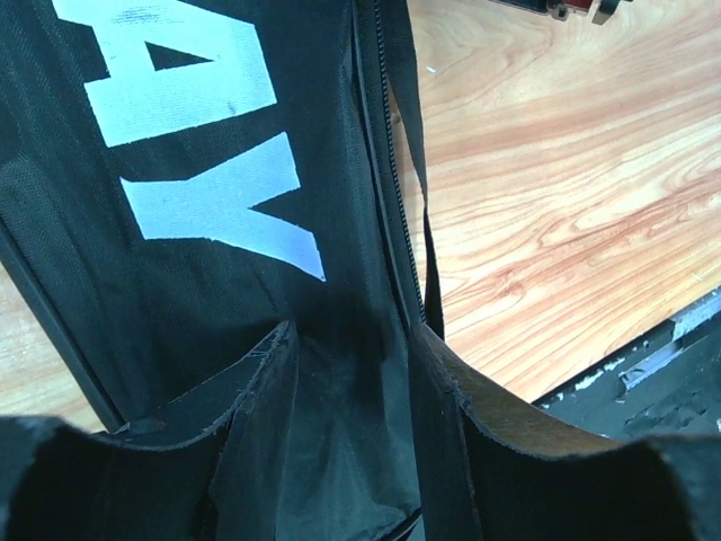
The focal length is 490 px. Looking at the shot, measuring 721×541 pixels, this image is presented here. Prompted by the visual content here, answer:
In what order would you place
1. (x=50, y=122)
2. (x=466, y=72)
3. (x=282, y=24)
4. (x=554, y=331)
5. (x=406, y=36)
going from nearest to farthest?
(x=50, y=122)
(x=282, y=24)
(x=406, y=36)
(x=466, y=72)
(x=554, y=331)

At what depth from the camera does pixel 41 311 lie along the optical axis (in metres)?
0.14

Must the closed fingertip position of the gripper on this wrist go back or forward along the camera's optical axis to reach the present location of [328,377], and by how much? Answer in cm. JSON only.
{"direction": "forward", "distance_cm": 3.0}

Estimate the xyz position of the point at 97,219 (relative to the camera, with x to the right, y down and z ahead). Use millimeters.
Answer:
(-76, -15, 139)

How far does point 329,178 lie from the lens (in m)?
0.17

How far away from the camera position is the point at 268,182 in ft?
0.53

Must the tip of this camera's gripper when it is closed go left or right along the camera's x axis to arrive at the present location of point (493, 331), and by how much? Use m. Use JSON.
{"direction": "right", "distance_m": 0.064}

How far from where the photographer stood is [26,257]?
0.13 meters

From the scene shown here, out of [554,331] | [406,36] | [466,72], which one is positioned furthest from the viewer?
[554,331]

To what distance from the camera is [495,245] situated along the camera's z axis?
0.723 feet

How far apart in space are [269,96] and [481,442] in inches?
5.05

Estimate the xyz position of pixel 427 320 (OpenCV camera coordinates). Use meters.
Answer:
(0.028, 0.021, 0.203)

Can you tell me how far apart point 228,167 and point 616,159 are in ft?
0.67

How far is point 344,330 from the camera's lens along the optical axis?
7.07 inches

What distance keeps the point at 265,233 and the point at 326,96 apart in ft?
0.17

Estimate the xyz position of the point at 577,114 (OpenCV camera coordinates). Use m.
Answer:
(0.106, -0.076, 0.239)

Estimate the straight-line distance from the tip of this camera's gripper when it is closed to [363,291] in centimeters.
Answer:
3.4

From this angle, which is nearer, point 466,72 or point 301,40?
point 301,40

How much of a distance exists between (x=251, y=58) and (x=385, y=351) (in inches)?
4.43

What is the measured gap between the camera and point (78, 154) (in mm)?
135

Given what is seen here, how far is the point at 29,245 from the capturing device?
133 mm

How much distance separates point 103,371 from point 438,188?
0.463 feet

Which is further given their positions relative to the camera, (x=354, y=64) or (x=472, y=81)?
(x=472, y=81)

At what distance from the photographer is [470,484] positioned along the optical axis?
0.07 m

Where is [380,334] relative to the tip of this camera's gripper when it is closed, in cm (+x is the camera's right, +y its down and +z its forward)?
(1.0, 0.5, 3.7)

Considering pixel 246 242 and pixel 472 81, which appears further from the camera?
pixel 472 81

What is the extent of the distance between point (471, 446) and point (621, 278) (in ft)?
0.75
